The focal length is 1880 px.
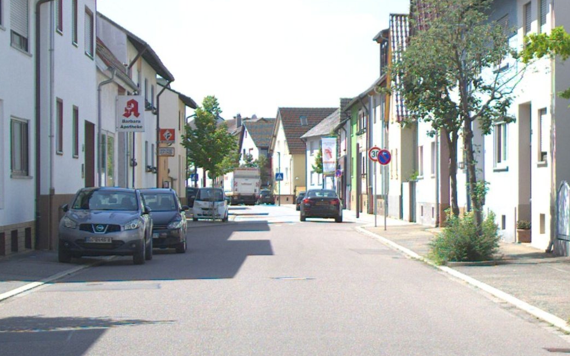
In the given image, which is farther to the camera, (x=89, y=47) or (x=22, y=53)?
(x=89, y=47)

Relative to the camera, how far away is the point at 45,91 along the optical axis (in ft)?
140

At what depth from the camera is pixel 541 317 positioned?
2320 centimetres

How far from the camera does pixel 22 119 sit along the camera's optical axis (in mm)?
39259

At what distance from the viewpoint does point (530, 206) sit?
48525mm

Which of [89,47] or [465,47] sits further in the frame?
[89,47]

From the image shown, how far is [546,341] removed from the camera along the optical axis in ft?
64.2

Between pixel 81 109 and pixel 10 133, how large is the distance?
29.7 feet

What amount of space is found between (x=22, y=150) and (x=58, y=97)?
16.1ft

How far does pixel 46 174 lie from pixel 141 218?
16.8 feet

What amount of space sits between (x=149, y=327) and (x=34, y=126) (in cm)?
2413

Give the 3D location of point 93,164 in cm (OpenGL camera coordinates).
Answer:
(-517, 36, -5084)

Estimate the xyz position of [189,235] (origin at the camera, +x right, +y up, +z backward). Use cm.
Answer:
(-229, -137, -4534)

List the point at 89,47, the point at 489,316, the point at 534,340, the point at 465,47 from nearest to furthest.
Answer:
the point at 534,340, the point at 489,316, the point at 465,47, the point at 89,47

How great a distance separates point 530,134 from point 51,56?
42.0 feet

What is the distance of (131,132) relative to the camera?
64.5 metres

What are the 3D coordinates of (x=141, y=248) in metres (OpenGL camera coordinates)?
(-2.95, -1.44, -38.44)

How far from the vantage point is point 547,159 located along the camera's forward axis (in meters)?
47.8

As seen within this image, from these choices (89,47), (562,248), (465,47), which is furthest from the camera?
(89,47)

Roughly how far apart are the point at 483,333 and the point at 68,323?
4783 mm

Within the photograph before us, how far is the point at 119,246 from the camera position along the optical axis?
38.4 metres

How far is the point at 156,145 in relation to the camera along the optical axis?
77539mm

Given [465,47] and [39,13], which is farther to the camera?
[39,13]
